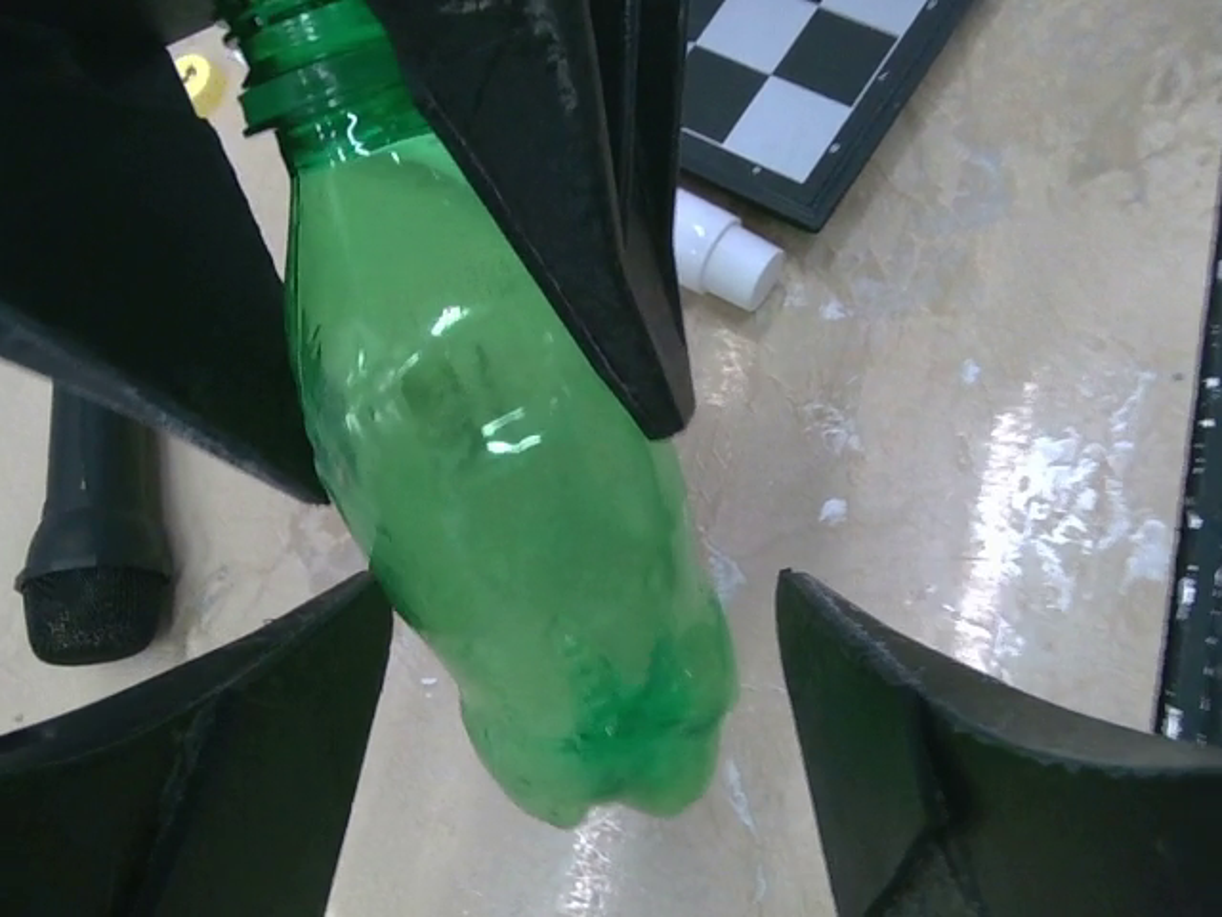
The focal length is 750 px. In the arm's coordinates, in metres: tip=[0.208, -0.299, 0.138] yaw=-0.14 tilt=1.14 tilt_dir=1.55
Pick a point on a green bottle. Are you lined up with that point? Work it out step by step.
Green bottle: pixel (516, 514)
Spot straight below the gripper: (582, 587)
Error right in the image ≈ 0.003 m
Error up in the image ≈ 0.006 m
Image right, in the arm's axes = (cos(yaw), sin(yaw)) = (cos(-0.14), sin(-0.14)) = (0.990, -0.140)
Image up, in the arm's axes = (-sin(yaw), cos(yaw)) = (0.140, 0.990)
Move = error right × image right + error up × image up = 0.003 × (0.990, -0.140) + 0.006 × (0.140, 0.990) = (0.004, 0.006) m
New position = tip + move = (0.208, -0.299) + (0.004, 0.006) = (0.212, -0.293) m
Length of the move = √(0.004² + 0.006²) = 0.007 m
Lined up (within 0.02 m)? 0.007 < 0.02, so yes
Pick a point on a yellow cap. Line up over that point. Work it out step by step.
Yellow cap: pixel (201, 77)
Spot straight below the gripper: (582, 587)
Error right in the image ≈ -0.232 m
Error up in the image ≈ 0.272 m
Image right, in the arm's axes = (cos(yaw), sin(yaw)) = (cos(-0.14), sin(-0.14)) = (0.990, -0.140)
Image up, in the arm's axes = (-sin(yaw), cos(yaw)) = (0.140, 0.990)
Move = error right × image right + error up × image up = -0.232 × (0.990, -0.140) + 0.272 × (0.140, 0.990) = (-0.192, 0.302) m
New position = tip + move = (0.208, -0.299) + (-0.192, 0.302) = (0.016, 0.003) m
Length of the move = √((-0.192)² + 0.302²) = 0.358 m
Lined up before moving (within 0.02 m)? 0.358 ≥ 0.02, so no
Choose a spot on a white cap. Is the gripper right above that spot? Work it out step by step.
White cap: pixel (722, 258)
Spot straight below the gripper: (582, 587)
Error right in the image ≈ 0.022 m
Error up in the image ≈ 0.128 m
Image right, in the arm's axes = (cos(yaw), sin(yaw)) = (cos(-0.14), sin(-0.14)) = (0.990, -0.140)
Image up, in the arm's axes = (-sin(yaw), cos(yaw)) = (0.140, 0.990)
Move = error right × image right + error up × image up = 0.022 × (0.990, -0.140) + 0.128 × (0.140, 0.990) = (0.040, 0.124) m
New position = tip + move = (0.208, -0.299) + (0.040, 0.124) = (0.248, -0.175) m
Length of the move = √(0.040² + 0.124²) = 0.130 m
Lined up (within 0.02 m)? 0.130 ≥ 0.02, so no
